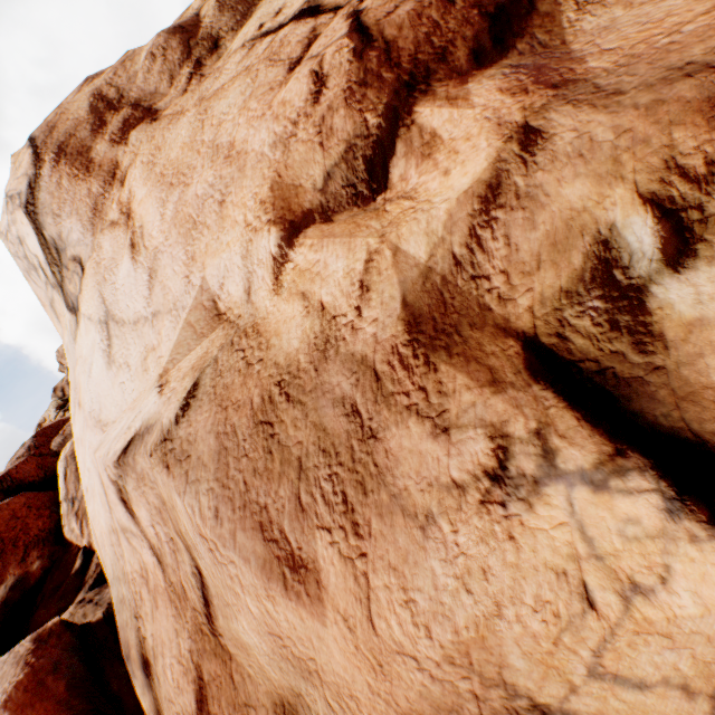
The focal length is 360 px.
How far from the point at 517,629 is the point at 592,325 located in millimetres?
1751

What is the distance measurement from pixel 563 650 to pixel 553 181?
260 cm

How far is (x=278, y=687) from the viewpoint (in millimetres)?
2920

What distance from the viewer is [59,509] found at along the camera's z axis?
34.3 feet

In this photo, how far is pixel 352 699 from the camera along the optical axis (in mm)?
2453

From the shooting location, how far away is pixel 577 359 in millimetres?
2178

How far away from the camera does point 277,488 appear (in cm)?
268

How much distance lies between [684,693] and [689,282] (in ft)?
6.63

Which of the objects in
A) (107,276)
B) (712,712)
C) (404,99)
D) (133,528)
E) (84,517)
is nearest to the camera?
(712,712)

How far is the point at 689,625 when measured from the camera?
5.06 feet

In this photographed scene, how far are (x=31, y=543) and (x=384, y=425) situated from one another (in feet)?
37.6

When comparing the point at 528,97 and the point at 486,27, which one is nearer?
the point at 528,97

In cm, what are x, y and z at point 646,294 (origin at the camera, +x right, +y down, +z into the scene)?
(170, -37, 210)

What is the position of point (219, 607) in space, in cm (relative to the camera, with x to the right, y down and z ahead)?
(-118, 213, 305)

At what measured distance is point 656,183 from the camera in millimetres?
2045

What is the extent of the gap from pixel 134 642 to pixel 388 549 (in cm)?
382

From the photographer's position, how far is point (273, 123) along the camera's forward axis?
3.76m

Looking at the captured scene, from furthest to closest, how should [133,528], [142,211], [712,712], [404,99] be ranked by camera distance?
[142,211], [133,528], [404,99], [712,712]

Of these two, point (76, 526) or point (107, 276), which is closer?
point (107, 276)

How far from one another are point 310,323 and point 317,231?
86 centimetres

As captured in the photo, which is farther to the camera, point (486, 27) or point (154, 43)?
point (154, 43)

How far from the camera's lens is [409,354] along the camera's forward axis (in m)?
2.49

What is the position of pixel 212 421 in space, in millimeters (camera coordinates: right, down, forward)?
(-1243, 552, 3070)
